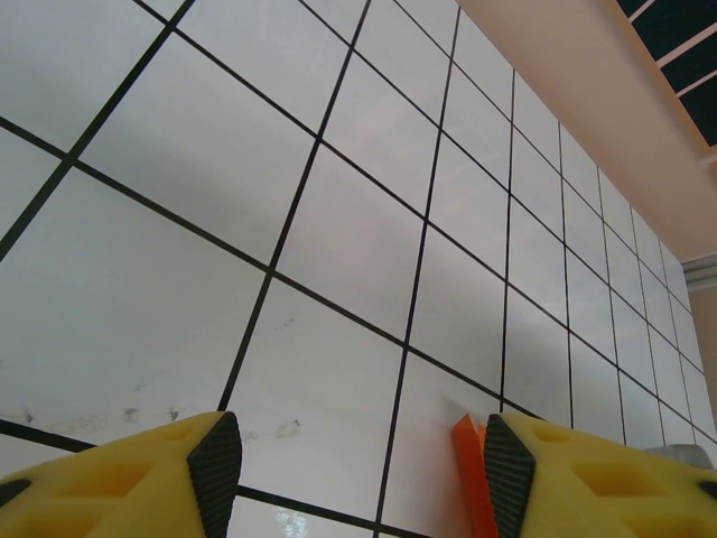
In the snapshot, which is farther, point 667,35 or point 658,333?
point 658,333

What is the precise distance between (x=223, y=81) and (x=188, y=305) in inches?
5.12

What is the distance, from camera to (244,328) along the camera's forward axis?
0.210m

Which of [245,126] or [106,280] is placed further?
[245,126]

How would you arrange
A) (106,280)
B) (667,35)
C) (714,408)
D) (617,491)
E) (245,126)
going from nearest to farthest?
(617,491), (106,280), (245,126), (667,35), (714,408)

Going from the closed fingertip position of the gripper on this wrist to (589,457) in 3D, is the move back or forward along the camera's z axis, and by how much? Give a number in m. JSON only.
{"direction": "back", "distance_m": 0.023}

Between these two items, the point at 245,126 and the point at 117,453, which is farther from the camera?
the point at 245,126

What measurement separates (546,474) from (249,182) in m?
0.205

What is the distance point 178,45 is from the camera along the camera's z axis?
0.761ft

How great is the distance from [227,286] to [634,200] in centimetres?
67.9

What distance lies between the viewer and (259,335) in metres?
0.213

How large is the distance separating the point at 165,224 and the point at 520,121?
417mm

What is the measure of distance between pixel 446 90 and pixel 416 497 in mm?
332

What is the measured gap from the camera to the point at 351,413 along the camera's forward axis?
234 mm

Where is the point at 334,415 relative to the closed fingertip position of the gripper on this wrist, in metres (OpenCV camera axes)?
(-0.013, 0.039, 0.134)

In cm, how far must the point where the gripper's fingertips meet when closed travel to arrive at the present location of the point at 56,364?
12.8

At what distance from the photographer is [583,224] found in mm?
517

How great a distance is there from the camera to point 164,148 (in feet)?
0.689

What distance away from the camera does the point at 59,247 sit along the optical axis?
0.558 ft

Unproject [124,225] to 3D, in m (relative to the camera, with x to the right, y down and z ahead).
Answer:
(-0.099, -0.020, 0.188)

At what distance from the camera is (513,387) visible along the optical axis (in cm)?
33.4

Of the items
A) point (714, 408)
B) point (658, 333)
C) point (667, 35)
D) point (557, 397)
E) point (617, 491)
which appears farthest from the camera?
point (714, 408)

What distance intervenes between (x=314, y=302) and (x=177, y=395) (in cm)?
8.4

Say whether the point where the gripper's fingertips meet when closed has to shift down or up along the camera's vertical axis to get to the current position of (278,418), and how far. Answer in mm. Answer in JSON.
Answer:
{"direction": "down", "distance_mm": 35}

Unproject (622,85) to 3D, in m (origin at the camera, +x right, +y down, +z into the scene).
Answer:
(0.326, -0.228, 0.538)

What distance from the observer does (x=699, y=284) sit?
0.772 metres

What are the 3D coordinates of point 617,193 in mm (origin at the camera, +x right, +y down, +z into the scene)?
(379, -113, 637)
